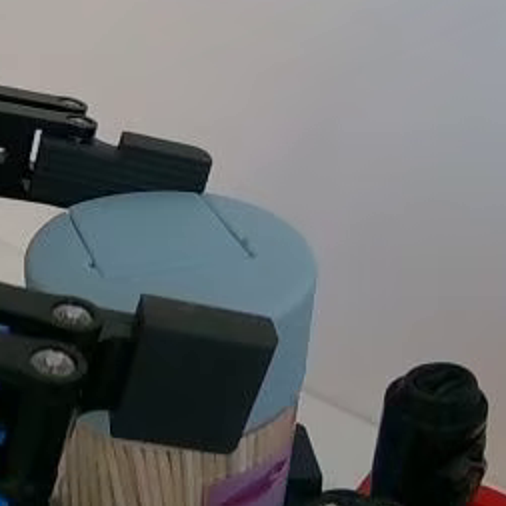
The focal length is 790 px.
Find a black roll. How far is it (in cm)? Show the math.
Pixel: (429, 463)
Opposite edges: (374, 467), (479, 484)
Size in pixels = sqrt((479 - 374)**2 + (484 - 467)**2) = 106 px
Physical size ~ 3.9 cm
Depth = focal length * physical size / size in pixels = 790 * 3.9 / 106 = 29.1 cm
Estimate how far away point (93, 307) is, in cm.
10.5
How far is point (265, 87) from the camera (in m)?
0.508
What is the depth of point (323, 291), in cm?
52.9
